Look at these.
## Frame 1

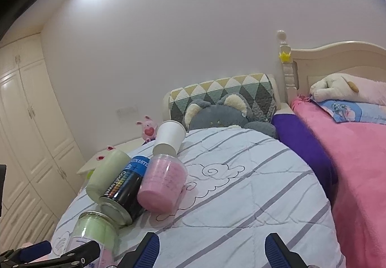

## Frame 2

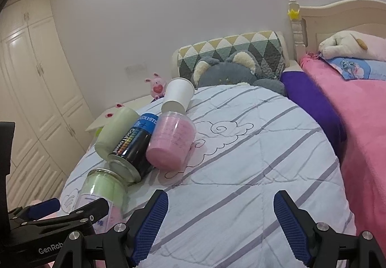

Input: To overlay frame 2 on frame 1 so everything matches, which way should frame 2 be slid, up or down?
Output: down
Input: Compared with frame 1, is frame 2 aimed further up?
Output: no
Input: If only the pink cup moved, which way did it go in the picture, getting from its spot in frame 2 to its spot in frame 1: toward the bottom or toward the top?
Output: toward the bottom
